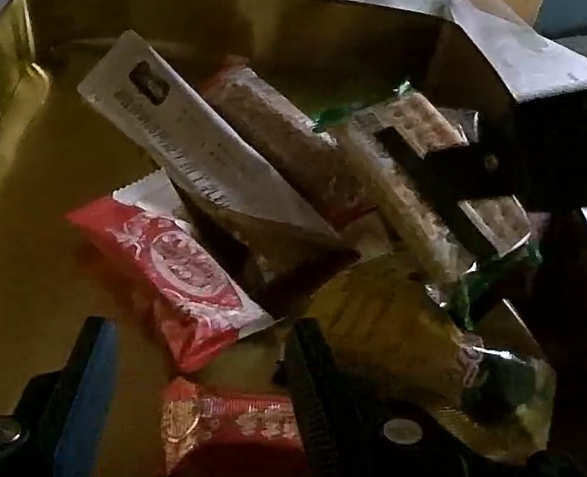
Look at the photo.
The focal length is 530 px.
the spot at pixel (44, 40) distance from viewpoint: 27.2 cm
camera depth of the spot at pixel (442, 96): 31.6 cm
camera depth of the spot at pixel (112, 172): 24.0 cm
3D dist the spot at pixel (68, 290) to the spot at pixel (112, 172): 6.9 cm
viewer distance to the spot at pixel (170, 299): 18.2 cm
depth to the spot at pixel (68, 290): 19.7 cm
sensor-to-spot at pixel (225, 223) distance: 21.5 cm
